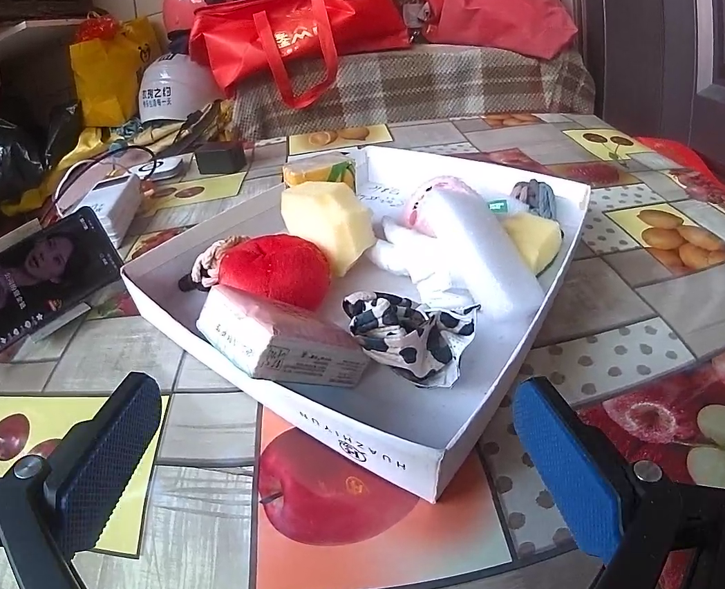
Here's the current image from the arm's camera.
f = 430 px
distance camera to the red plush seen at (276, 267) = 24 cm
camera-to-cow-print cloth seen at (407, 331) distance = 20 cm
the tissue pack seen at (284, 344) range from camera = 17 cm
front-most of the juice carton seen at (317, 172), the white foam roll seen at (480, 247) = the white foam roll
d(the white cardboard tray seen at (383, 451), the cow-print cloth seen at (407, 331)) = 6 cm
